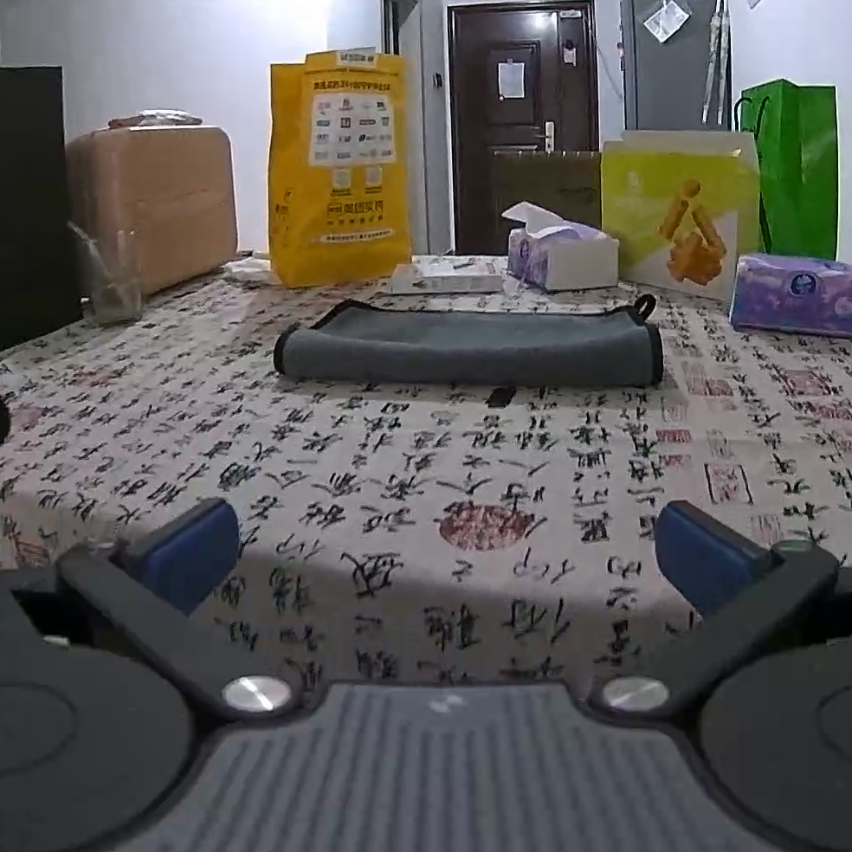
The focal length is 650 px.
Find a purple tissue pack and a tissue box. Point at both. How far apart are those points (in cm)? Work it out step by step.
Purple tissue pack: at (782, 293), depth ≈ 55.2 cm
Tissue box: at (556, 254), depth ≈ 73.5 cm
Difference in the image plane ≈ 20.1 cm
Depth difference = 73.5 − 55.2 = 18.3 cm
Straight-line distance = √(difference in the image plane² + depth difference²) = √(20.1² + 18.3²) = 27.2 cm
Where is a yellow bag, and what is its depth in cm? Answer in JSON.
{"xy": [339, 180], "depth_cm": 77.9}
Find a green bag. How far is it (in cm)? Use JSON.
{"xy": [791, 121], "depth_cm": 65.3}
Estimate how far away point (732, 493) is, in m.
0.303
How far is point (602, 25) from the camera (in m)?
4.434
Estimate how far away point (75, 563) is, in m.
0.077
